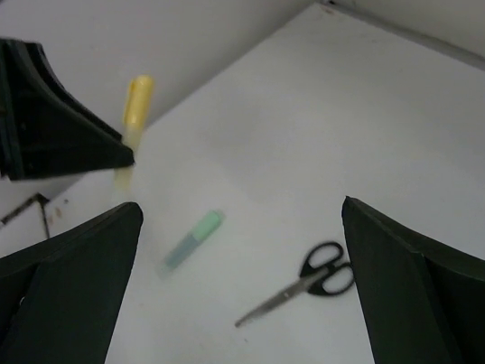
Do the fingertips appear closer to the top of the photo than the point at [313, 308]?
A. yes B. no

A

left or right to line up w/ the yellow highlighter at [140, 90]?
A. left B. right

A

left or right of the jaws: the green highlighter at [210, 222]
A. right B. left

B

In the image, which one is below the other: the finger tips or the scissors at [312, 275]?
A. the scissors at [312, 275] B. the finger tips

A

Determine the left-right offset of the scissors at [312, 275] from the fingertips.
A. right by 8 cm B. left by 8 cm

A

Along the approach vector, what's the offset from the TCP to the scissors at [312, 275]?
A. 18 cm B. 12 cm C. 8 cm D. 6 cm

C

